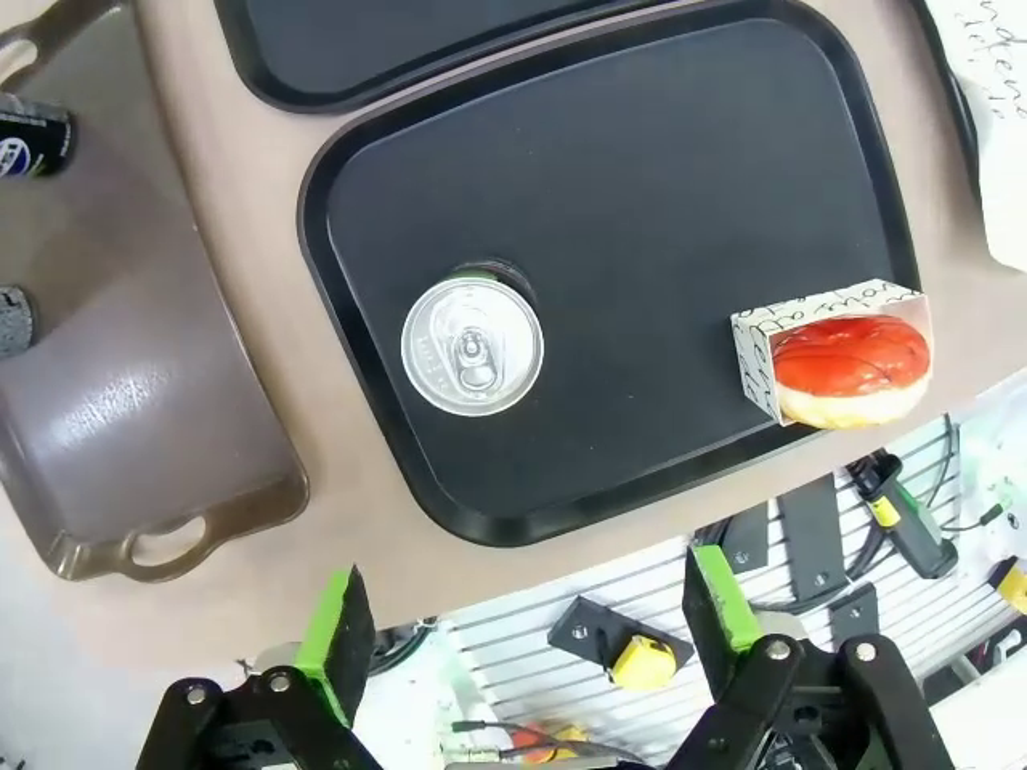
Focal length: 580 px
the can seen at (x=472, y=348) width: 51 millimetres
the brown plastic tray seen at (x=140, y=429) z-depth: 342 millimetres
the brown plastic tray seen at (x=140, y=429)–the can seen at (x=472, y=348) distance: 277 millimetres
